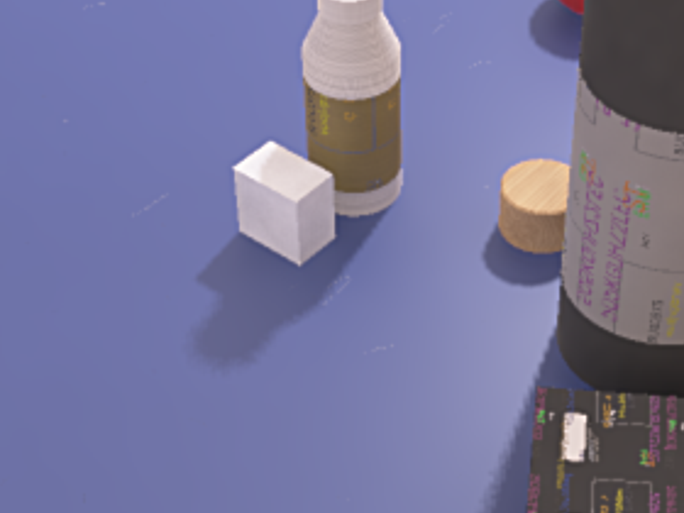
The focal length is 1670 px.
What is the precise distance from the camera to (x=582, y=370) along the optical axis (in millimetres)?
748

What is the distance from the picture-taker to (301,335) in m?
0.778

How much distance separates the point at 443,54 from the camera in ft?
3.078

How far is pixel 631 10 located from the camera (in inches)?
24.05

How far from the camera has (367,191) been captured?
830mm

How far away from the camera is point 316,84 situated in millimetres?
793

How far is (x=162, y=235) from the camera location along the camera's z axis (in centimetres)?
83.2
